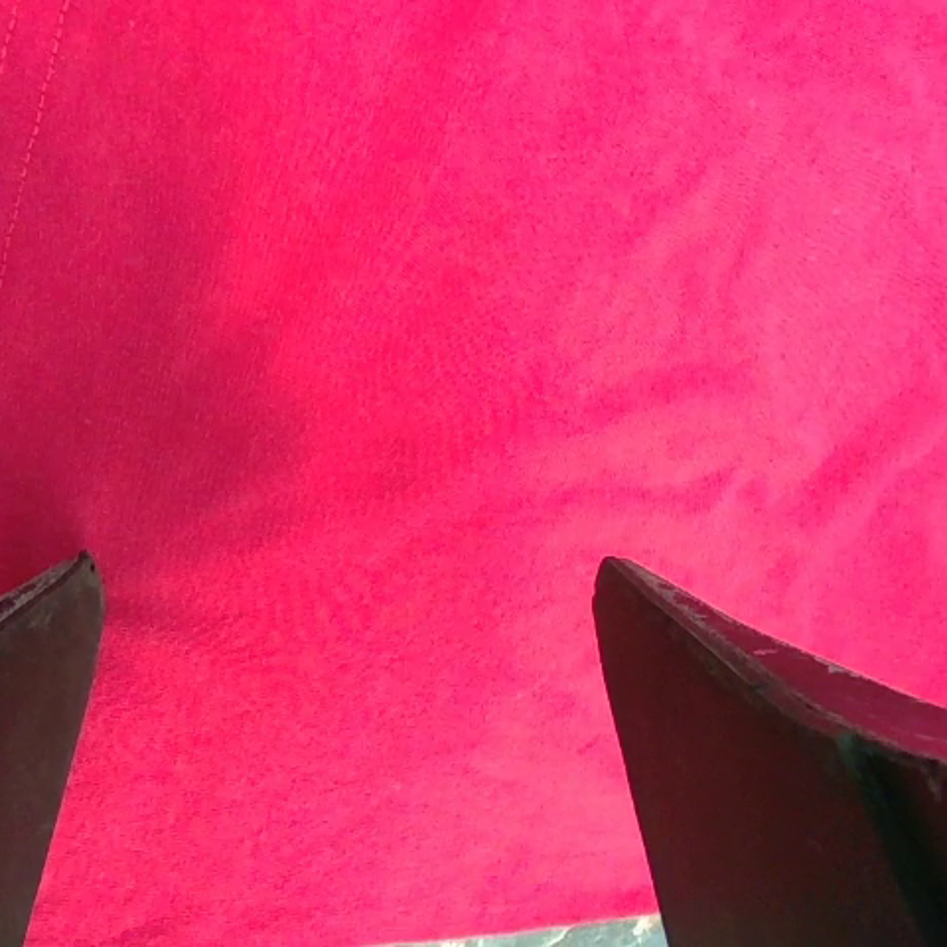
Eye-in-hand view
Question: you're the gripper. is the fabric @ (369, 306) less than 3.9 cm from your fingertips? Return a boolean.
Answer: False

